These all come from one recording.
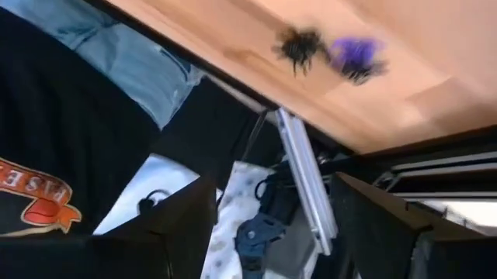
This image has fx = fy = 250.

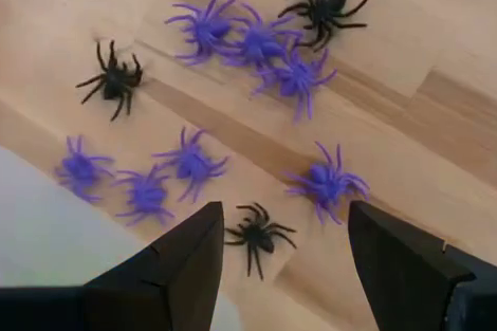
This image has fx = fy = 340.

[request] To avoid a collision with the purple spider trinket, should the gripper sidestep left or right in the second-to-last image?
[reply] left
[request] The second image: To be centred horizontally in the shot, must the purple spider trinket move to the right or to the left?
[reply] right
